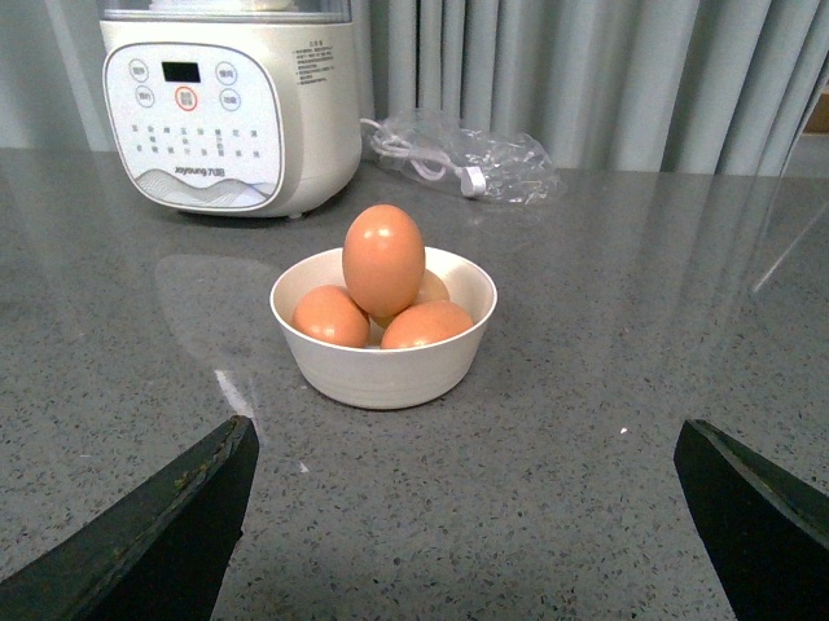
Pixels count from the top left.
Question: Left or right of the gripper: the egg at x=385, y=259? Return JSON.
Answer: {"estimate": "left"}

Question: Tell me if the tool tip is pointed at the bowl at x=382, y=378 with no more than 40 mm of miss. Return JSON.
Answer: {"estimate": false}

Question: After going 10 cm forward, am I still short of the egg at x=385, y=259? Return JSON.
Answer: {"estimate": true}

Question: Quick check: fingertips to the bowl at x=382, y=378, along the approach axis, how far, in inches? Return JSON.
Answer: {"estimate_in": 4.6}

